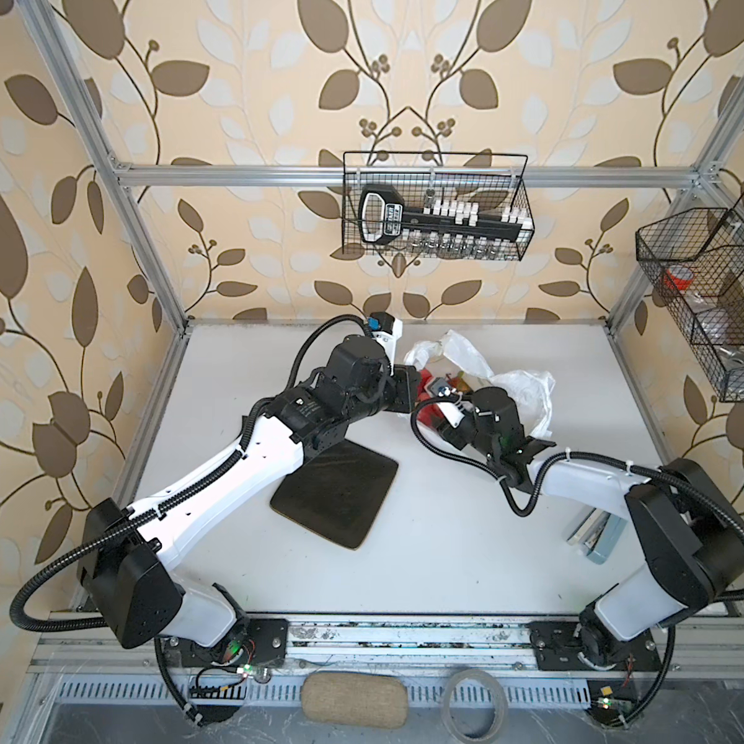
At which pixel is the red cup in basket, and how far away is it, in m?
(677, 277), 0.893 m
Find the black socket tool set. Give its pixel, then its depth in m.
(385, 219), 0.863 m
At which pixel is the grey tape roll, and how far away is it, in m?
(500, 696), 0.713 m
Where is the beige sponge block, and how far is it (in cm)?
(367, 694), 67.8 cm
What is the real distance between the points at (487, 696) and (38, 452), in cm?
82.0
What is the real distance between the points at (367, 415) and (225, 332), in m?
0.731
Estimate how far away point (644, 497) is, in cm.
47.4
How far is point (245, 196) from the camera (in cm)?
99.6
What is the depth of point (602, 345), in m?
1.195
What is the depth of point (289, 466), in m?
0.519
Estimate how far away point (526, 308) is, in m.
1.228
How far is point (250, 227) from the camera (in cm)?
104.9
